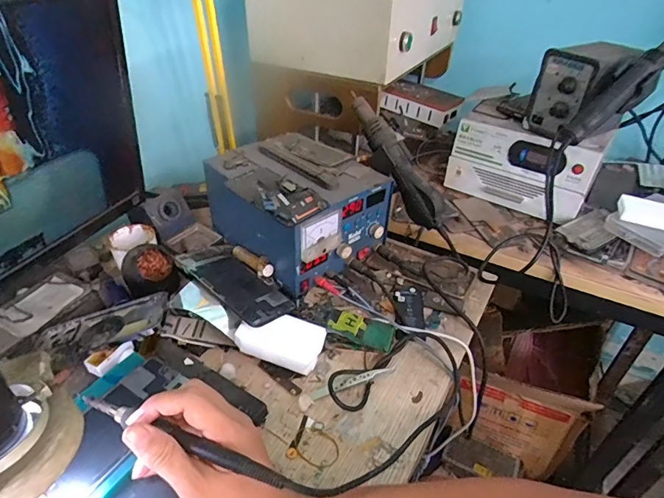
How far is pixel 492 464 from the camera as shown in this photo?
1053mm

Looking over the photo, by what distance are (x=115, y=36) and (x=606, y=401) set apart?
149.3cm

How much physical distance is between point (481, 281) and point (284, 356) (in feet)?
1.026

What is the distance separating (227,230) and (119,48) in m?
0.273

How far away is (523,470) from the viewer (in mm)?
1047

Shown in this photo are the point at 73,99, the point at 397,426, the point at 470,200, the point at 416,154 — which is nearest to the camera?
the point at 397,426

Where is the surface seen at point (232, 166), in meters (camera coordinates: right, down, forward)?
(-0.145, -0.121, 0.613)

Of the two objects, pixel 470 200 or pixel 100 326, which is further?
pixel 470 200

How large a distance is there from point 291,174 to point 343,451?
35.0 centimetres

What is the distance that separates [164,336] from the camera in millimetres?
510

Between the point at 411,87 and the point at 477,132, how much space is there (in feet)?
1.005

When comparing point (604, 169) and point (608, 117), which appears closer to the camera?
point (608, 117)

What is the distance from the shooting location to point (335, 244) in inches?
22.19

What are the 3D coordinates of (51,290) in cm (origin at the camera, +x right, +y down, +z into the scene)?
(-37.5, 5.6, 56.2)

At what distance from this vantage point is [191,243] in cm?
67.7

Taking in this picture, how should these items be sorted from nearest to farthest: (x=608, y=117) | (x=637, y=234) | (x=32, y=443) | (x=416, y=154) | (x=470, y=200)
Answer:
1. (x=32, y=443)
2. (x=608, y=117)
3. (x=637, y=234)
4. (x=470, y=200)
5. (x=416, y=154)

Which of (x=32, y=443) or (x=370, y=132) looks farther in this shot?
(x=370, y=132)

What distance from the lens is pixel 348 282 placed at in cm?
61.9

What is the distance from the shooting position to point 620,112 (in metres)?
0.614

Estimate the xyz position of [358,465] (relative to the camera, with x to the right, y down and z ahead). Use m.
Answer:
(0.026, 0.213, 0.415)

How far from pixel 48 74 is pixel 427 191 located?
18.73 inches

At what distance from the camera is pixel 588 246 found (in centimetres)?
68.1

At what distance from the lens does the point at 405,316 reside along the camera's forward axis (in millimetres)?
562
